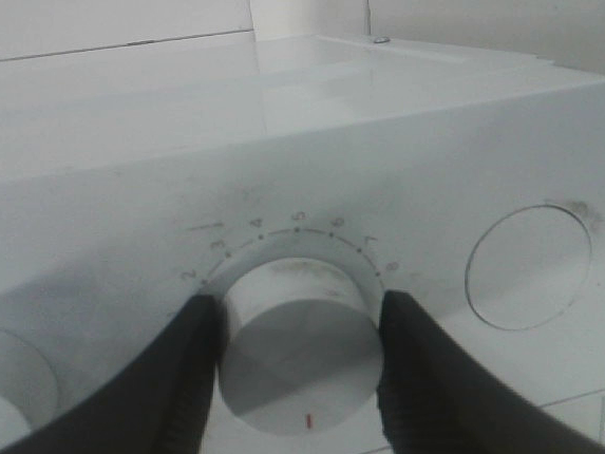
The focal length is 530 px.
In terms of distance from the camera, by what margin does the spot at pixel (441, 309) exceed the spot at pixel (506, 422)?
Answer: 6.4 cm
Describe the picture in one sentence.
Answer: Two dark gripper fingers are positioned around a white knob with a small red mark, on a white panel with numbers printed around the knob.
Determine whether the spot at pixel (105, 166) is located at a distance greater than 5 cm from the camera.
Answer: yes
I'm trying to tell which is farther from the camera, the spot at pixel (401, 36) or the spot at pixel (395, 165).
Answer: the spot at pixel (401, 36)
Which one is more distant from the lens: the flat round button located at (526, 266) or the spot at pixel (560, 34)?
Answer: the spot at pixel (560, 34)
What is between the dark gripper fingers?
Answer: A white knob
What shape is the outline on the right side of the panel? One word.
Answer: Circle
